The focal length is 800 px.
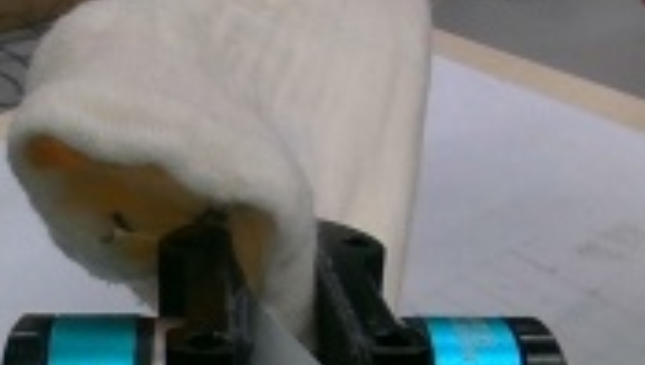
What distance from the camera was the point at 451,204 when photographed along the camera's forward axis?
470mm

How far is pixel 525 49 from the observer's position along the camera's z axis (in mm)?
2735

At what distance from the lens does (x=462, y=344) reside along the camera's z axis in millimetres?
85

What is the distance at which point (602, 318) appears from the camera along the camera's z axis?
15.47 inches

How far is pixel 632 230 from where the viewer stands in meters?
0.467

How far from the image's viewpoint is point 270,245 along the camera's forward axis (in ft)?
0.309

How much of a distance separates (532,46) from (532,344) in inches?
109.59

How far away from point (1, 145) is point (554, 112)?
37.7cm

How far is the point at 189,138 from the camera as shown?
92mm

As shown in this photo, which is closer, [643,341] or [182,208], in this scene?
[182,208]

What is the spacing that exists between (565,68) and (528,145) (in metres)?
2.169

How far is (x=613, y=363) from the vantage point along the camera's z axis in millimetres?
366

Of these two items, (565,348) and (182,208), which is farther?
(565,348)

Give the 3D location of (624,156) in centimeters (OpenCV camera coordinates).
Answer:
(18.6, -1.5, 54.5)

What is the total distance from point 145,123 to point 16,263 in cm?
31.6

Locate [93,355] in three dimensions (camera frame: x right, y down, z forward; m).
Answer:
(-0.023, 0.018, 0.078)
